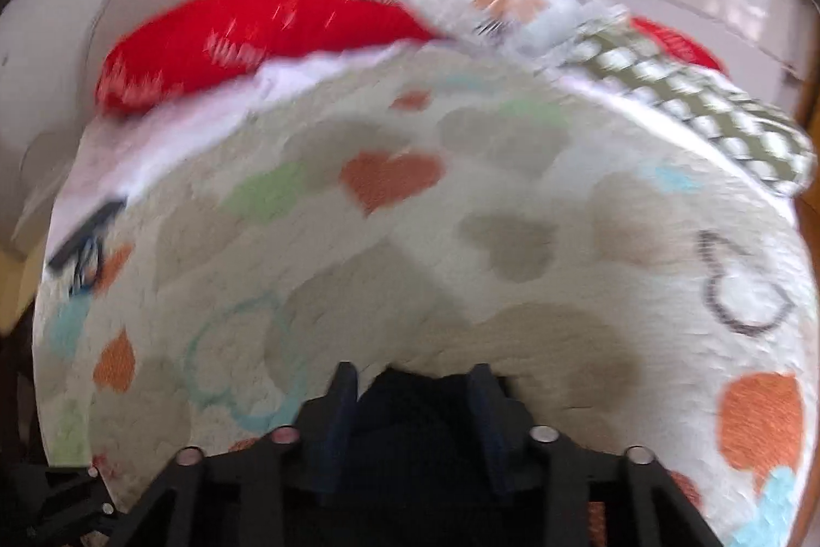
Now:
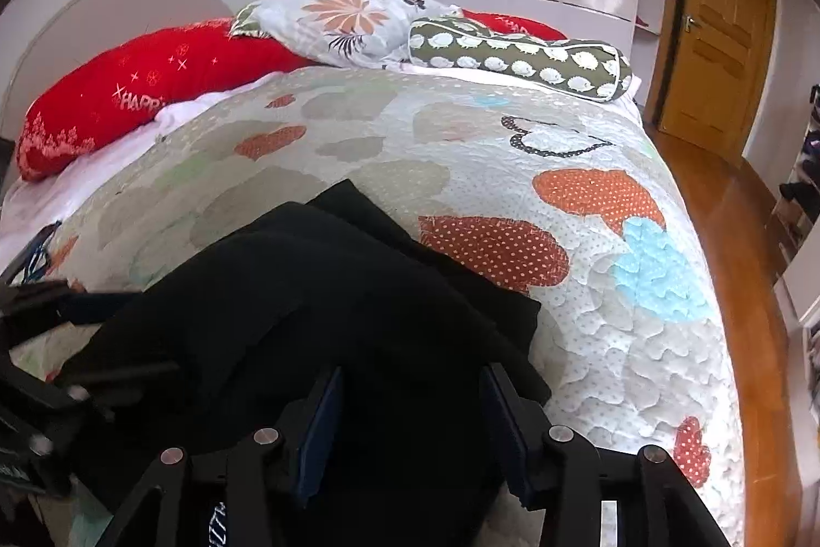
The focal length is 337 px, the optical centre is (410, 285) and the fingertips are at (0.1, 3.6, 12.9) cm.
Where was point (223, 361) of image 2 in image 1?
out of view
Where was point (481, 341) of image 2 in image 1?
out of view
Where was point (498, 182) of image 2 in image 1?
[682, 406]
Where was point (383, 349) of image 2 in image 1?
out of view
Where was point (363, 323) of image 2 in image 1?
out of view
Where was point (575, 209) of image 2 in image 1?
[739, 461]
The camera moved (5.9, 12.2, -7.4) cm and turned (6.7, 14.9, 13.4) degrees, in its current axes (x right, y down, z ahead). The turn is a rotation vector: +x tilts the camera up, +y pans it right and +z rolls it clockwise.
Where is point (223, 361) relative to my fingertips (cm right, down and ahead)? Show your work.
Match in image 1: out of view, so can't triangulate
Depth ≈ 11.1 cm
Right of the camera ≈ -7.1 cm
Down from the camera ≈ 2.9 cm
Offset = (right, down, depth) - fingertips = (-7.1, 2.9, 11.1) - (0.1, 3.6, 12.9) = (-7.2, -0.7, -1.8) cm
If I closed now, would that point be between the fingertips? no
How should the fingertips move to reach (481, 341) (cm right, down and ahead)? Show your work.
Match in image 1: out of view, so can't triangulate
Depth ≈ 12.2 cm
Right of the camera = (x - centre x) * depth / focal length = (481 - 410) * 12.2 / 337 = 2.6 cm
Down from the camera = (y - centre y) * depth / focal length = (341 - 285) * 12.2 / 337 = 2.0 cm
Offset = (right, down, depth) - fingertips = (2.6, 2.0, 12.2) - (0.1, 3.6, 12.9) = (2.5, -1.6, -0.7) cm
If I closed now, would that point be between the fingertips? maybe
